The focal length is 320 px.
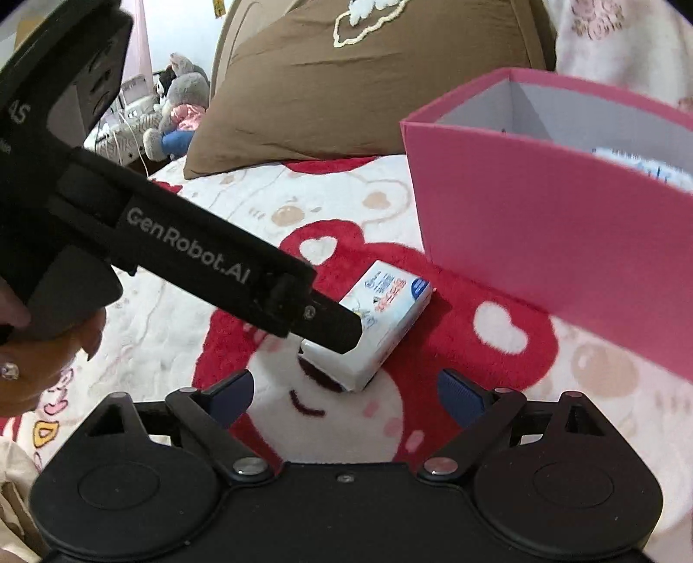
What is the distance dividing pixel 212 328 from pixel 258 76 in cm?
45.0

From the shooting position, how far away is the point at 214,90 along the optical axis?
814 mm

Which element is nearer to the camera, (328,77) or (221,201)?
(328,77)

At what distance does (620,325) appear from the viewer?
5.28 inches

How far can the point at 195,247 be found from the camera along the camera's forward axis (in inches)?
3.09

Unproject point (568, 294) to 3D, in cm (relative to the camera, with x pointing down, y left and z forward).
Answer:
(-0.4, -12.8, 15.4)

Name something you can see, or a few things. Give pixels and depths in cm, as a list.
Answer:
- brown pillow (347, 95): 34.8 cm
- pack (390, 312): 18.2 cm
- pink box (542, 225): 13.9 cm

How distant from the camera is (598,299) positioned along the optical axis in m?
0.138

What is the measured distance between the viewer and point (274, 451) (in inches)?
6.07

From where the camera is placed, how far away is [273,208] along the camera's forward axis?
35.7 centimetres

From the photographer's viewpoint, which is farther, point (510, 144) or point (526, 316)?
point (526, 316)

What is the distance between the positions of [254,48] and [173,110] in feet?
1.909

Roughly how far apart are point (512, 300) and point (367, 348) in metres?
0.102

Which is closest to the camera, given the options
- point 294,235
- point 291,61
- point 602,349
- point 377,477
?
point 377,477

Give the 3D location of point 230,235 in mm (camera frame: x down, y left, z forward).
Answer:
(-17, 30, 80)

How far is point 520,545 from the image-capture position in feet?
0.114

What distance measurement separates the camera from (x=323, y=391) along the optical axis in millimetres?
177

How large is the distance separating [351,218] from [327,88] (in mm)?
214
